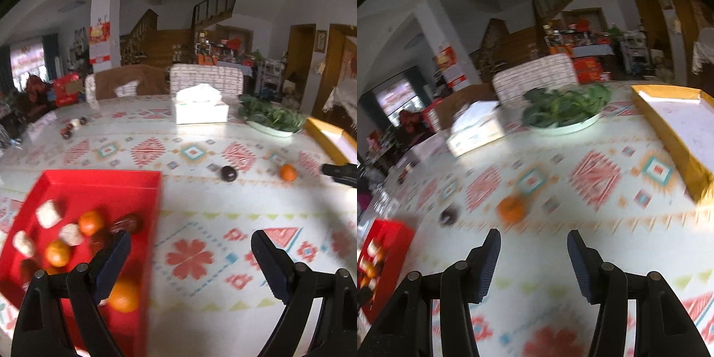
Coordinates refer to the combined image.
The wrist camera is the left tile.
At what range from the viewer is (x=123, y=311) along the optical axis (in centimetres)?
11.1

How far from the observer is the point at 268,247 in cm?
7.9

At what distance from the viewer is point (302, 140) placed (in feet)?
1.28

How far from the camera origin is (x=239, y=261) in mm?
169

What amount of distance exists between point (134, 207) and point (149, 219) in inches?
1.12

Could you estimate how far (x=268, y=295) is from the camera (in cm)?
13.3

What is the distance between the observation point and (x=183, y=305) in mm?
136

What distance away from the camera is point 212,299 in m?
0.14

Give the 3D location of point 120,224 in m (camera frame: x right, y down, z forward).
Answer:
(-0.068, 0.052, 0.183)

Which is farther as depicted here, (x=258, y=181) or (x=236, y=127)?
(x=236, y=127)

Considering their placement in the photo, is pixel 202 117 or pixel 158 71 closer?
pixel 202 117

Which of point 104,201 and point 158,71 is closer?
point 104,201

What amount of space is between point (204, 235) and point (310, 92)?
10.612 feet

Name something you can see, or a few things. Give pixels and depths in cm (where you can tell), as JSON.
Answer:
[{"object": "patterned tablecloth", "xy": [192, 220], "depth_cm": 21.5}, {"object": "loose orange", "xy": [288, 172], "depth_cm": 25.0}, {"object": "dark round fruit", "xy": [229, 172], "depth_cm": 25.3}, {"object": "tissue box", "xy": [200, 109], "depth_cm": 39.6}, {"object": "yellow tray", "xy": [337, 142]}, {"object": "red tray", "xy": [93, 187], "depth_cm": 25.4}]

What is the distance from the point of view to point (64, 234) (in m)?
0.17

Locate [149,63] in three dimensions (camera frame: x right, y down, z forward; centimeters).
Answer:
(-66.9, -248.4, 302.0)

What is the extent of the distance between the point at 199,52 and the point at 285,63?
2.13 meters

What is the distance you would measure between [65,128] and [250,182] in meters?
0.53
